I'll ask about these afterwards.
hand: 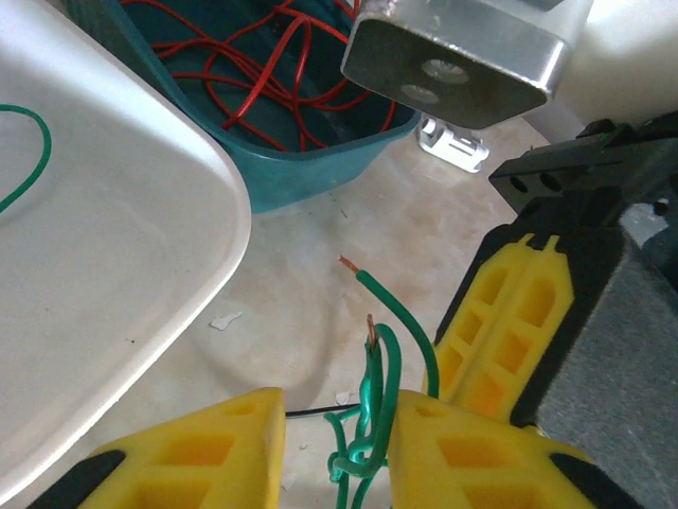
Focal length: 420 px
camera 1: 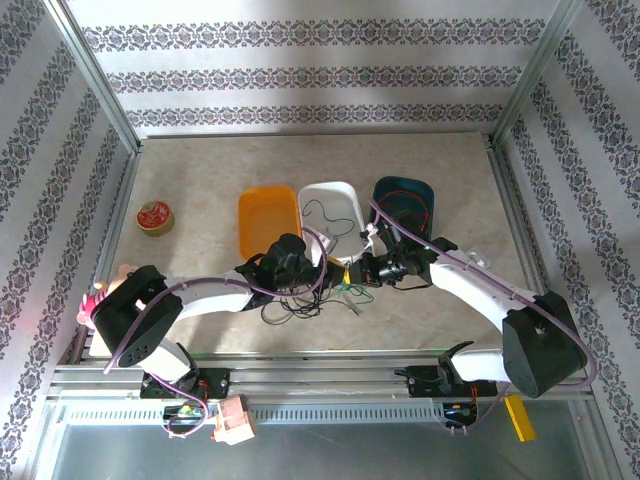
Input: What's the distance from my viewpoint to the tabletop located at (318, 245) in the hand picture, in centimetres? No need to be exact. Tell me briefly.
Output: 25 centimetres, roughly.
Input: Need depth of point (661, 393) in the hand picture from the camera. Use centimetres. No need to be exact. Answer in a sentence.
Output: The depth is 7 centimetres.
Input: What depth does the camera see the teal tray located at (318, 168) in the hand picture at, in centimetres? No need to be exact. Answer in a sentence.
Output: That's 21 centimetres.
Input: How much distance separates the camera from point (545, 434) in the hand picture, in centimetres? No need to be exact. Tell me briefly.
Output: About 7 centimetres from the camera.
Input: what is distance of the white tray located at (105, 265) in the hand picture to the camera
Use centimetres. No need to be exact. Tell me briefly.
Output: Roughly 19 centimetres from the viewpoint.
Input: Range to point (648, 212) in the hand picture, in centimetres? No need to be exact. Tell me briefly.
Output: Approximately 8 centimetres.
